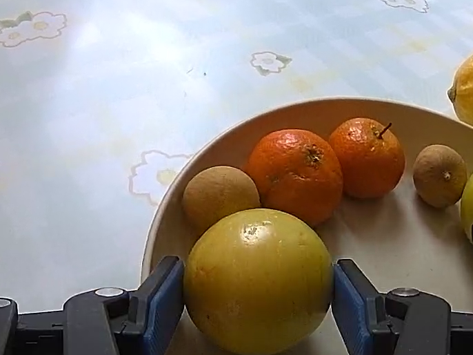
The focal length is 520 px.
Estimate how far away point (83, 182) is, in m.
0.213
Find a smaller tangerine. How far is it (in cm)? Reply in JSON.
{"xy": [366, 145], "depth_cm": 21.5}
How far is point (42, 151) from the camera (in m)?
0.222
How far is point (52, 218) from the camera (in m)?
0.197
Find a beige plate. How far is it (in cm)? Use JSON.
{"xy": [404, 242], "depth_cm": 21.8}
